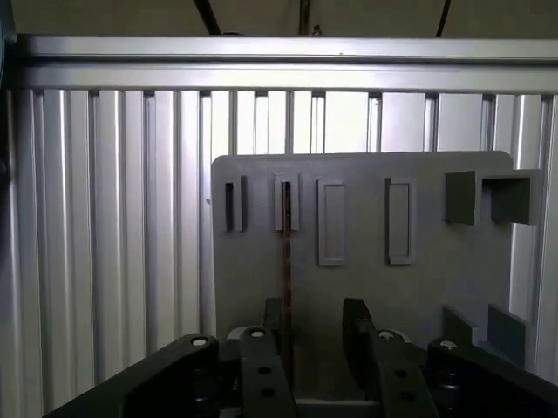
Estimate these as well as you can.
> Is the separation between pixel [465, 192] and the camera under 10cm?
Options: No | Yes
No
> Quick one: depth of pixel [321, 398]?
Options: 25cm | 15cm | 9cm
25cm
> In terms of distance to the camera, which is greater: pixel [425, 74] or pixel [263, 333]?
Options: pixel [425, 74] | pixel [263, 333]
pixel [425, 74]
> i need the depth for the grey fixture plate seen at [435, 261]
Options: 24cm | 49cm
24cm
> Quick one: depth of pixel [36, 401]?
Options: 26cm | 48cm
26cm
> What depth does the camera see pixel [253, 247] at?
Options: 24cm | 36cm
24cm
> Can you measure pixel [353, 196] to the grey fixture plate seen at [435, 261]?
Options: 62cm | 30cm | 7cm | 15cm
7cm
